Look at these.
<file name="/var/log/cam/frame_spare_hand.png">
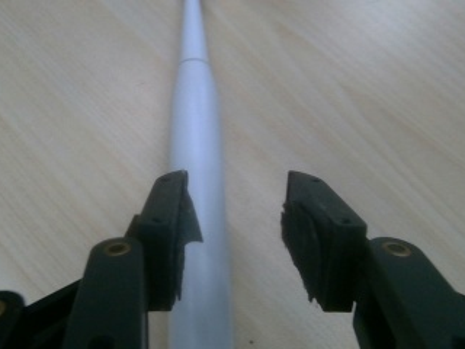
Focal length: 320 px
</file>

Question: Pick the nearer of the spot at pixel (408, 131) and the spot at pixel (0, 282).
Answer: The spot at pixel (0, 282) is in front.

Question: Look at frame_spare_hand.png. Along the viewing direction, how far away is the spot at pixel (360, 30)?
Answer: The depth is 203 mm.

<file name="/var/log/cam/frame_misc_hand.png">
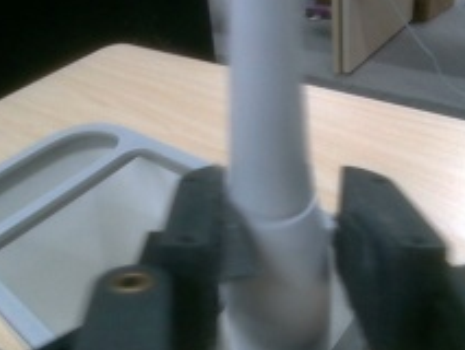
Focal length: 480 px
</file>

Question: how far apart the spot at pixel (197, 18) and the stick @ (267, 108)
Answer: Roughly 1328 mm in a straight line.

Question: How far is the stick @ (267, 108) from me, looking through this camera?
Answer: 82 mm.

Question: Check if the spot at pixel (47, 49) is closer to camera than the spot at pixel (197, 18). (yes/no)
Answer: yes

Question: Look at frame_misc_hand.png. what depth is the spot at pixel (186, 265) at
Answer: It's roughly 72 mm from the lens.

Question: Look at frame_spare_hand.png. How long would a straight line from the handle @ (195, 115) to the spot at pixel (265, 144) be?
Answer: About 41 mm, straight-line.

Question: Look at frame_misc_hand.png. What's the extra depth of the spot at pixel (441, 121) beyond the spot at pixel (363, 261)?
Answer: The spot at pixel (441, 121) sits 281 mm further back.

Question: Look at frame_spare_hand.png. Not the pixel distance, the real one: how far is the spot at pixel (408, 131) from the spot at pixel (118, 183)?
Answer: 164 mm or so.

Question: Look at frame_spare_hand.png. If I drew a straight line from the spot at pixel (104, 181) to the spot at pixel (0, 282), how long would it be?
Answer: Close to 64 mm.

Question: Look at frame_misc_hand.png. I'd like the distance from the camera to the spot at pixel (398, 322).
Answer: Depth: 74 mm.

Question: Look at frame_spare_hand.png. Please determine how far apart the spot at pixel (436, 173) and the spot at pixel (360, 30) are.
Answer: 98 mm

